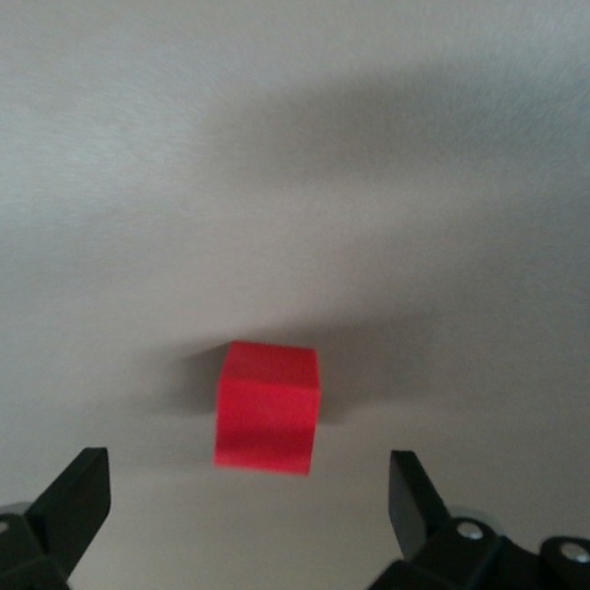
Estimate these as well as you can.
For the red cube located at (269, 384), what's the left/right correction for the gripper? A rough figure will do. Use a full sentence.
The left-right offset of the red cube located at (269, 384) with respect to the end effector is 7 mm right.
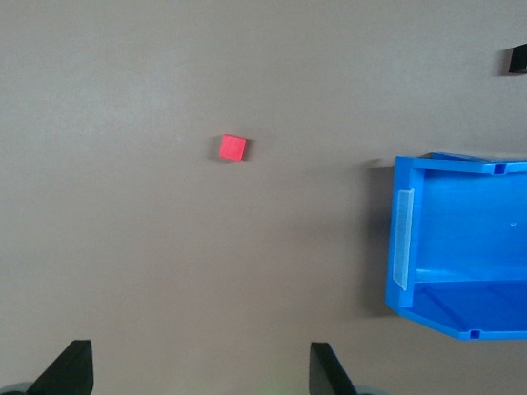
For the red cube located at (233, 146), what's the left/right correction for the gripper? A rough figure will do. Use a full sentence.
The left-right offset of the red cube located at (233, 146) with respect to the end effector is 23 mm right.
